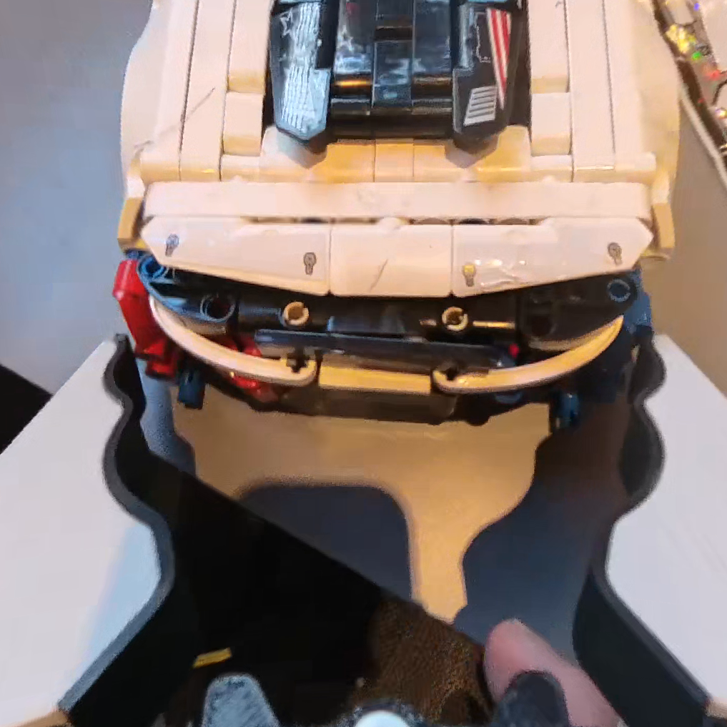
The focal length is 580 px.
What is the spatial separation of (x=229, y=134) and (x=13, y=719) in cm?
9.6

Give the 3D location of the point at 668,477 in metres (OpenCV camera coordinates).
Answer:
(0.046, 0.017, 0.085)

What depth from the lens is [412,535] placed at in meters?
0.143

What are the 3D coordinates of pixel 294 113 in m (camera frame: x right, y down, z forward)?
(-0.012, -0.045, 0.106)

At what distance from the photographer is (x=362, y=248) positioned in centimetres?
10.4

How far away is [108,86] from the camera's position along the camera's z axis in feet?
0.622

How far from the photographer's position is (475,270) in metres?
0.102

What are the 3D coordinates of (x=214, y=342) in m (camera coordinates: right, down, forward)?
(-0.029, -0.004, 0.115)

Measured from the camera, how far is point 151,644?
67 millimetres

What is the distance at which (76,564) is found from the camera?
0.074m

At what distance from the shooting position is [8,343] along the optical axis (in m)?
0.165

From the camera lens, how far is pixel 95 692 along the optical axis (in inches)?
2.37

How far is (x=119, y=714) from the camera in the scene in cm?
6.4
